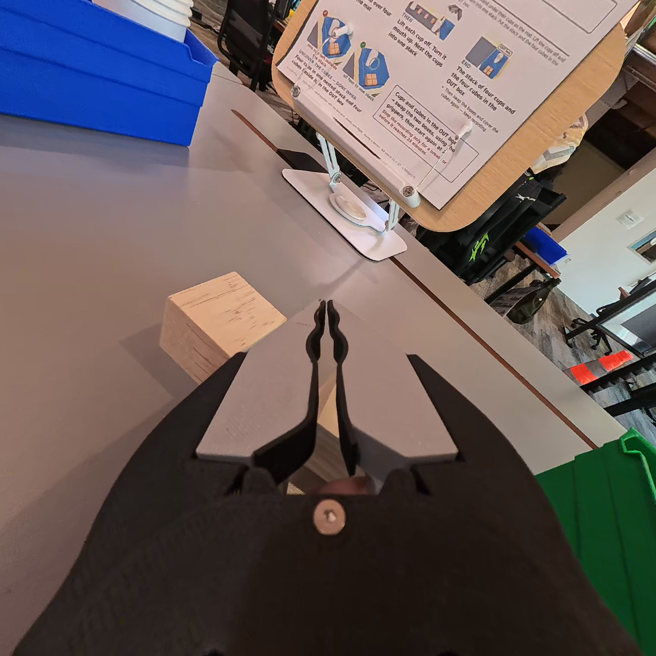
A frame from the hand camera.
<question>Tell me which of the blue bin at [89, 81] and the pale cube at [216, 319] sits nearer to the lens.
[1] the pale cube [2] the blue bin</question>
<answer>1</answer>
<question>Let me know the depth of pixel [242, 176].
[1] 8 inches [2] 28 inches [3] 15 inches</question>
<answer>3</answer>
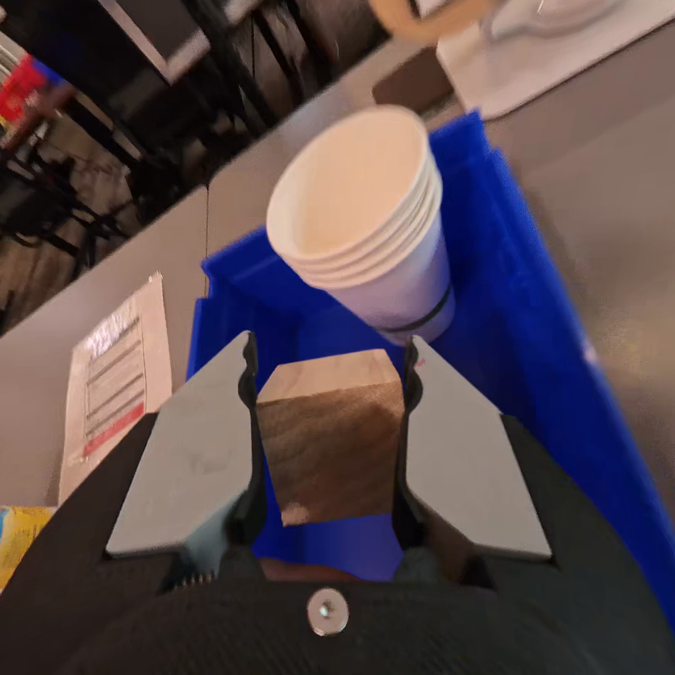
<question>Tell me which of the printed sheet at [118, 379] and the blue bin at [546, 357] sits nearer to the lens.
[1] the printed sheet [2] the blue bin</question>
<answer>2</answer>
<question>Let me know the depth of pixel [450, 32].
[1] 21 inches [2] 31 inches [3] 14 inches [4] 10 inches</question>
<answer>4</answer>
